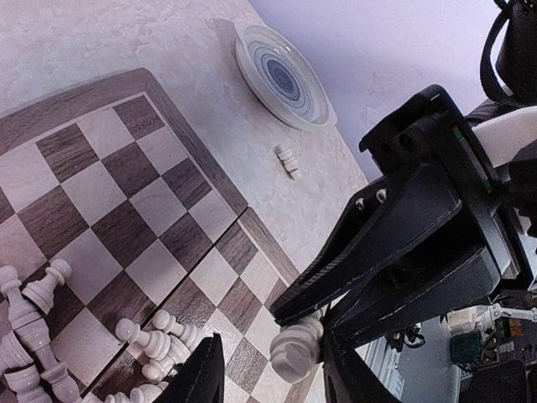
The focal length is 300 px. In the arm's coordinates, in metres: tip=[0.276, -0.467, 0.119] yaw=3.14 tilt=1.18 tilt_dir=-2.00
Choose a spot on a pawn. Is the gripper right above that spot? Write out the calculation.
Pawn: pixel (155, 343)
Going straight down, the gripper lands at: (273, 349)
Gap right in the picture ≈ -0.013 m
Gap up in the picture ≈ 0.003 m
Picture right, in the arm's axes = (cos(yaw), sin(yaw)) = (cos(3.14), sin(3.14)) = (-1.000, 0.002)
Picture up, in the arm's axes = (-sin(yaw), cos(yaw)) = (-0.002, -1.000)
Move = gap right × picture right + gap up × picture up = -0.013 × (-1.000, 0.002) + 0.003 × (-0.002, -1.000) = (0.013, -0.003) m
Target = tip + move = (0.276, -0.467) + (0.013, -0.003) = (0.289, -0.470) m
Length of the move = √(0.013² + (-0.003)²) = 0.013 m
Lined up (within 0.02 m)? 0.013 < 0.02, so yes
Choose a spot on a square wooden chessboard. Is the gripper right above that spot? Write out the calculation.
Square wooden chessboard: pixel (112, 188)
Going straight down, the gripper lands at: (273, 349)
Gap right in the picture ≈ -0.048 m
Gap up in the picture ≈ 0.086 m
Picture right, in the arm's axes = (cos(yaw), sin(yaw)) = (cos(3.14), sin(3.14)) = (-1.000, 0.002)
Picture up, in the arm's axes = (-sin(yaw), cos(yaw)) = (-0.002, -1.000)
Move = gap right × picture right + gap up × picture up = -0.048 × (-1.000, 0.002) + 0.086 × (-0.002, -1.000) = (0.048, -0.086) m
Target = tip + move = (0.276, -0.467) + (0.048, -0.086) = (0.324, -0.553) m
Length of the move = √(0.048² + (-0.086)²) = 0.098 m
Lined up (within 0.02 m)? 0.098 ≥ 0.02, so no
